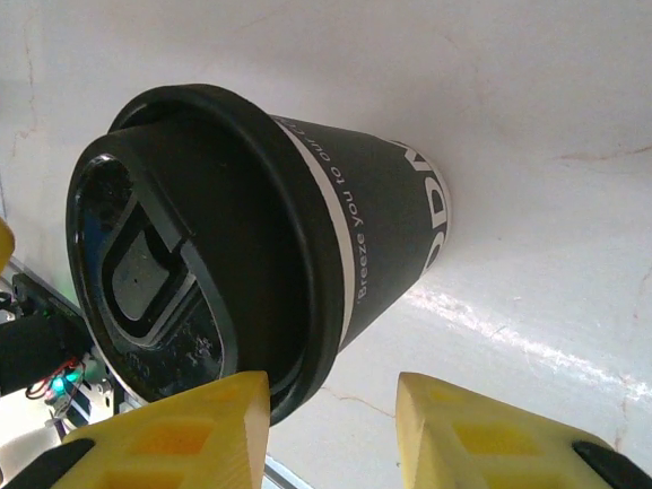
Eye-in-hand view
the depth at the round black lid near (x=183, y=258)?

The camera is 8.9 centimeters from the round black lid near (x=183, y=258).

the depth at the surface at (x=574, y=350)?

The camera is 16.6 centimeters from the surface at (x=574, y=350).

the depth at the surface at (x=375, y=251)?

The camera is 11.6 centimeters from the surface at (x=375, y=251).

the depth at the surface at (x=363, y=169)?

The camera is 12.3 centimeters from the surface at (x=363, y=169).

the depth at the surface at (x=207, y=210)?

The camera is 9.0 centimeters from the surface at (x=207, y=210).

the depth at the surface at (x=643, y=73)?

The camera is 13.7 centimeters from the surface at (x=643, y=73).

